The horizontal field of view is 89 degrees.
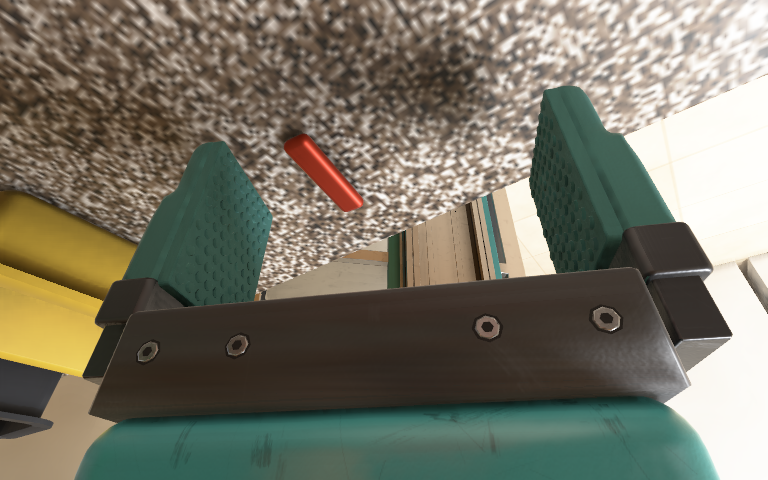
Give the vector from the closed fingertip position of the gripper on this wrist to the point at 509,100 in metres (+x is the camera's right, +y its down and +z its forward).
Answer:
(0.044, -0.024, 0.009)

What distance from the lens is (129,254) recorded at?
203 mm

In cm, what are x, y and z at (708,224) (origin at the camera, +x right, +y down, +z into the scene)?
(137.7, -6.6, 164.7)

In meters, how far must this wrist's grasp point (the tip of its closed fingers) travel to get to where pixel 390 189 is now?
0.046

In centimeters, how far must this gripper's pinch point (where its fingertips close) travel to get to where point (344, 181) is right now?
4.0

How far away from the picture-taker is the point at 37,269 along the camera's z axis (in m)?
0.170

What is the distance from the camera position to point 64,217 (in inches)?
7.28

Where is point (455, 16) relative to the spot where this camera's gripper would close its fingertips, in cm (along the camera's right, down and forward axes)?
(2.1, -4.1, -1.4)

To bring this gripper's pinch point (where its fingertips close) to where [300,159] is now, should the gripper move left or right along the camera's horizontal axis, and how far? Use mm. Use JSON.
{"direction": "left", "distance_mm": 33}

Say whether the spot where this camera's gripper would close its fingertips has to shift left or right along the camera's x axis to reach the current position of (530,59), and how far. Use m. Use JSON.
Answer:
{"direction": "right", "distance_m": 0.047}

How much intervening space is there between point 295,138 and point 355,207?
4.2cm

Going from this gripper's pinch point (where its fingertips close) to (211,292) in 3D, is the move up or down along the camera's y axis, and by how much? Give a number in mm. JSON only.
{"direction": "down", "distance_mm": 40}

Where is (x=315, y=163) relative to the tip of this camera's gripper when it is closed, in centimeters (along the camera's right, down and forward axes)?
(-2.8, -0.5, 2.6)

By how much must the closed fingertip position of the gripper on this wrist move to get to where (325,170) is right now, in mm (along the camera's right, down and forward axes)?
(-24, -3, 29)

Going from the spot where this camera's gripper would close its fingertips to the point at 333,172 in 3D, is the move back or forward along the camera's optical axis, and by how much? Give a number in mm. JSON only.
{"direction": "forward", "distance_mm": 31}

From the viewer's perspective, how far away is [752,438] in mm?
1542

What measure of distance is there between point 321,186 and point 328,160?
0.013m

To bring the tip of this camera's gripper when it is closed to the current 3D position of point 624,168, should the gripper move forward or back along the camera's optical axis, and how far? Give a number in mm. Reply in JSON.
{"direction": "back", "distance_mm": 45}

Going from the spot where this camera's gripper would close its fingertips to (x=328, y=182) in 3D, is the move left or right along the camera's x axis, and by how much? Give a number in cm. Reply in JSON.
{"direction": "left", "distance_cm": 2.4}
